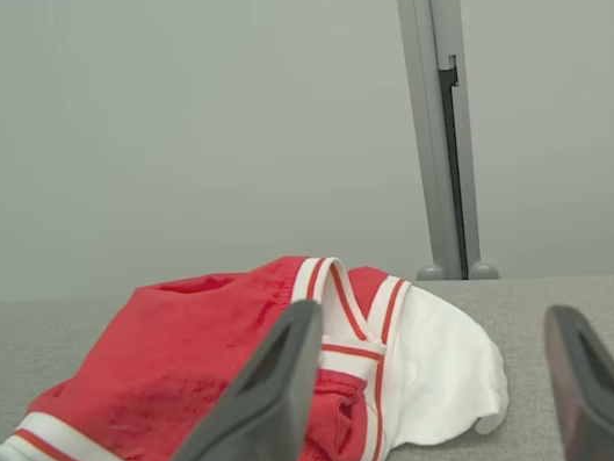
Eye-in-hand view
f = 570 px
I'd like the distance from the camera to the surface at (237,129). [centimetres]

Roughly 75.3 centimetres from the viewpoint.

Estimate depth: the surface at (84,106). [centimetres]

About 82.2 centimetres.

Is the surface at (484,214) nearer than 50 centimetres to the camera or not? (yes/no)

No.

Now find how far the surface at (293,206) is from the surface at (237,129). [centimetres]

The distance is about 11.4 centimetres.

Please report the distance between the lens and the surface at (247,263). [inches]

That's 32.5 inches.

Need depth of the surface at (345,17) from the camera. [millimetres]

The camera is 651 millimetres from the surface at (345,17).

